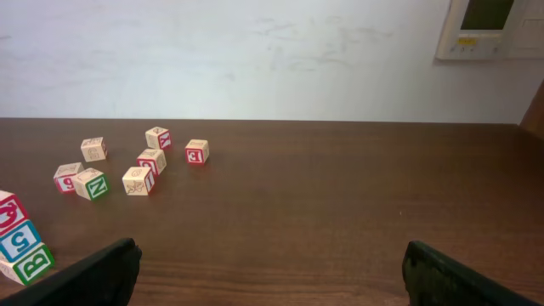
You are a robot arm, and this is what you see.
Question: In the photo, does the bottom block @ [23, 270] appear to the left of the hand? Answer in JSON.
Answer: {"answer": true}

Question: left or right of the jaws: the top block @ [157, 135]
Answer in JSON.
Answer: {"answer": "left"}

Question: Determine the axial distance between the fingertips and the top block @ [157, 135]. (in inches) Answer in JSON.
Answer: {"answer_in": 15.1}

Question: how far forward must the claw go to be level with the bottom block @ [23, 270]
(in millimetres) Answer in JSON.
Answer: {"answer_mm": 118}

